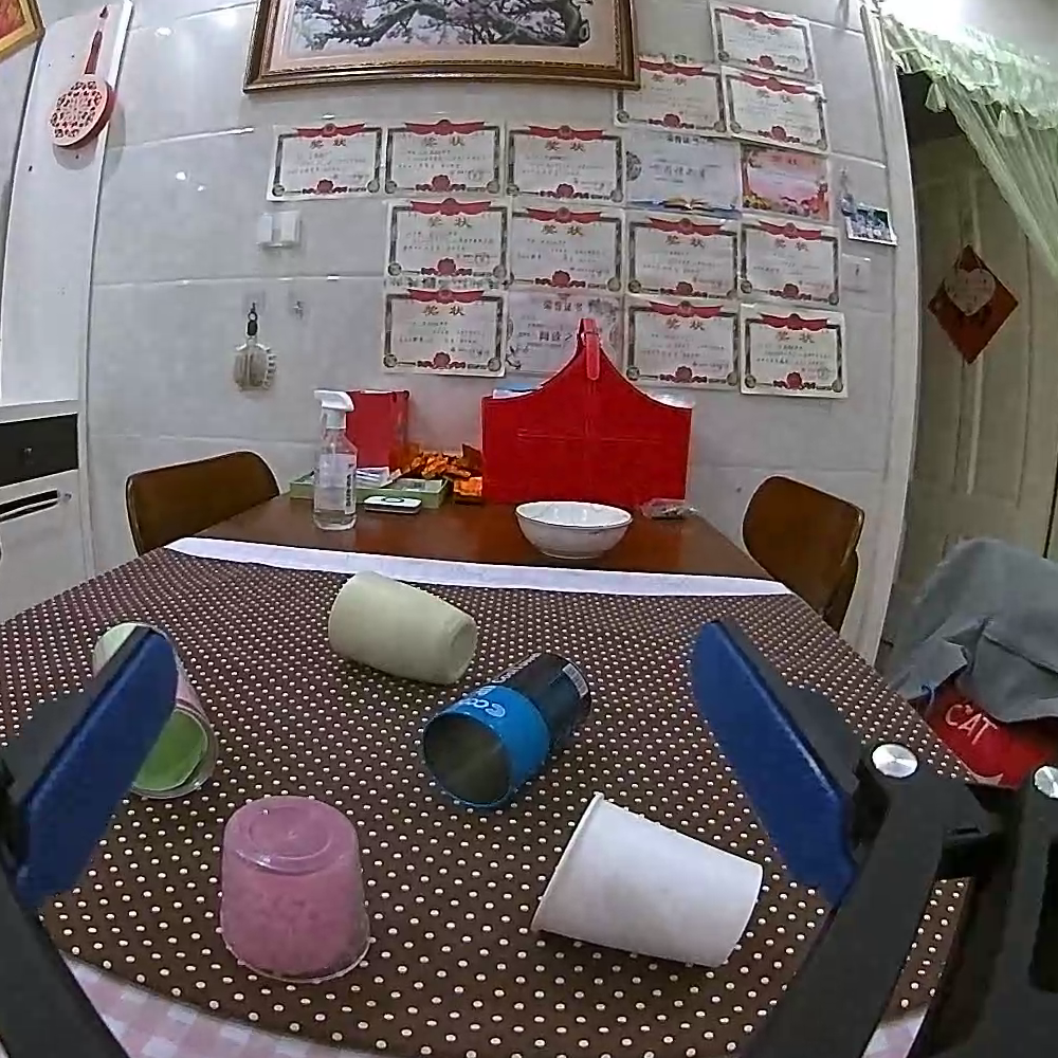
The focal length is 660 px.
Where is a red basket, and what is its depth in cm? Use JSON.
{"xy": [586, 439], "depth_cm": 123.6}
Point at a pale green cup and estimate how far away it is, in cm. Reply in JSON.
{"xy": [400, 628], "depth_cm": 49.9}
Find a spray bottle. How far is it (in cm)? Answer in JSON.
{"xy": [334, 479], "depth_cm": 102.1}
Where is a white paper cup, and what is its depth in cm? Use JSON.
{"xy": [646, 883], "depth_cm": 21.6}
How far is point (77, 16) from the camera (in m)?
1.47
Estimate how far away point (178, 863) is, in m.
0.27
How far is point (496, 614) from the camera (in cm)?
67.5
